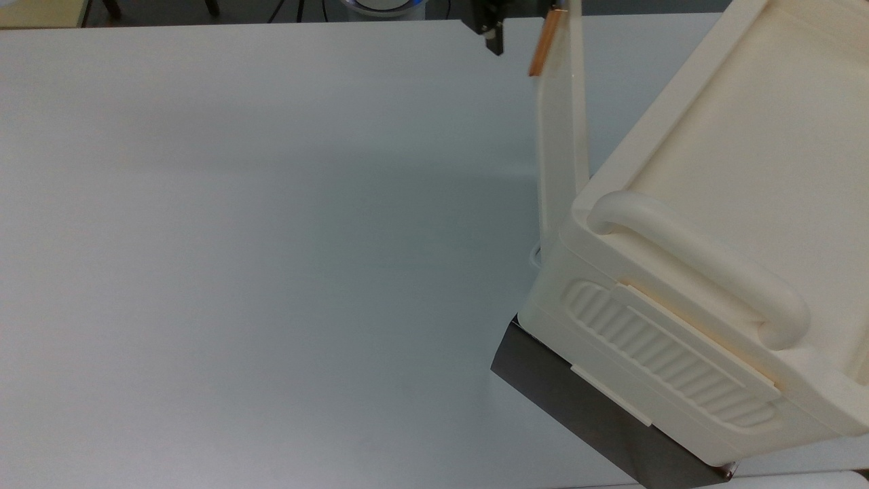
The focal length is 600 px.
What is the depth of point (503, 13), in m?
0.58
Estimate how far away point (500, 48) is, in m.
0.61
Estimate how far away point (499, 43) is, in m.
0.61
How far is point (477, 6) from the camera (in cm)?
55.1
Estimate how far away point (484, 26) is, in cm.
57.4
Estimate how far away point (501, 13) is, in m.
0.58
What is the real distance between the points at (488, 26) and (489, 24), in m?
0.009
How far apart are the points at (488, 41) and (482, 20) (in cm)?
4.5
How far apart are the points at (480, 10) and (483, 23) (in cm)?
1.6
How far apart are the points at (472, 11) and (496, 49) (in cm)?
6.9
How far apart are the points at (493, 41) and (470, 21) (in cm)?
3.8
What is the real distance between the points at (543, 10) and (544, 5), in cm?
0.9
